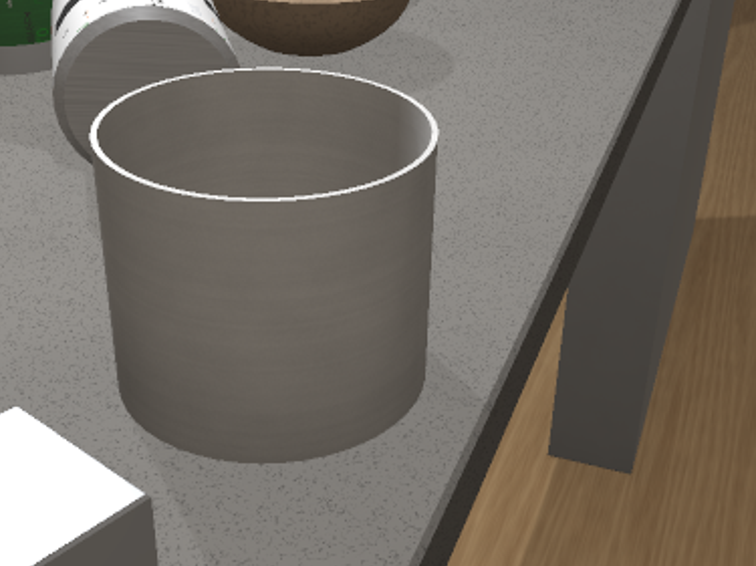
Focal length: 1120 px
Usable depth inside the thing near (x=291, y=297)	0.075 m
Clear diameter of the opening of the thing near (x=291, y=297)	0.092 m
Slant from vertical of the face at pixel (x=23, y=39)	1°
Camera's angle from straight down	60°
